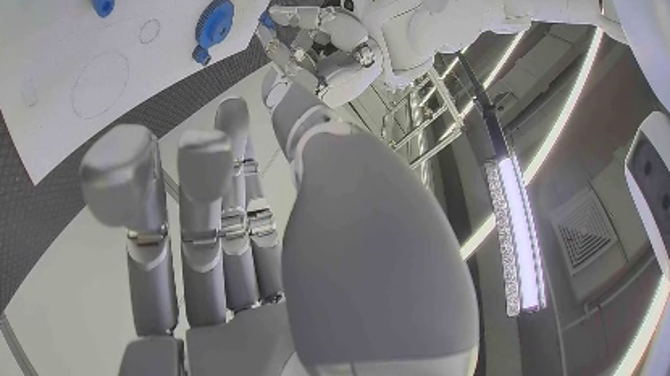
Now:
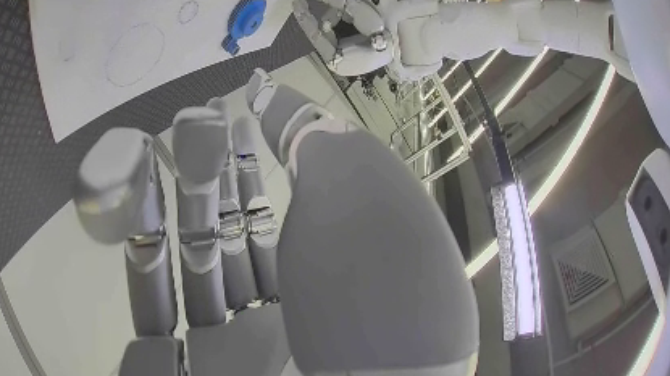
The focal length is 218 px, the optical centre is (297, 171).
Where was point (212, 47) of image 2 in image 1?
[182, 61]
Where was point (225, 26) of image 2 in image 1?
[192, 37]
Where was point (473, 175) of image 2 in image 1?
[467, 148]
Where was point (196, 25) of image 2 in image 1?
[160, 42]
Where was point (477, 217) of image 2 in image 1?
[473, 190]
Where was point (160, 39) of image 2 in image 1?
[124, 64]
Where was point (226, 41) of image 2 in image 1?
[196, 52]
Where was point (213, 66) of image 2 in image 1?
[187, 79]
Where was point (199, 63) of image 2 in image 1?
[171, 79]
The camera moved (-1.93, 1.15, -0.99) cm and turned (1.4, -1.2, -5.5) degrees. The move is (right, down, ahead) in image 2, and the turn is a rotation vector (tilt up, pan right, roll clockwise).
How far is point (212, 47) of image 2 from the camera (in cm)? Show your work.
Match in image 1: (182, 61)
Lens distortion: too large to triangulate
Depth by eye ≈ 27.4 cm
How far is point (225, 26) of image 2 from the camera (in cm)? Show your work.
Match in image 1: (192, 37)
Lens distortion: too large to triangulate
Depth by eye ≈ 25.8 cm
